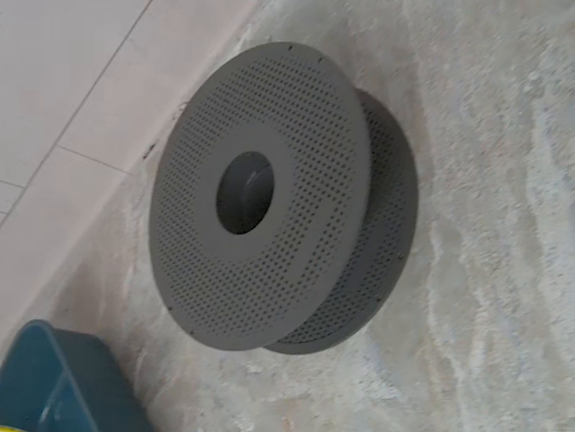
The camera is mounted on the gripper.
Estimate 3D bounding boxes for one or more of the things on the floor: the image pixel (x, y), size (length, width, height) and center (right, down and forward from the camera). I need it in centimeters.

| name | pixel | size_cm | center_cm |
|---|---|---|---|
| gray plastic spool | [284, 204] | [18.9, 18.4, 6.8] | [-0.4, -0.4, 38.1] |

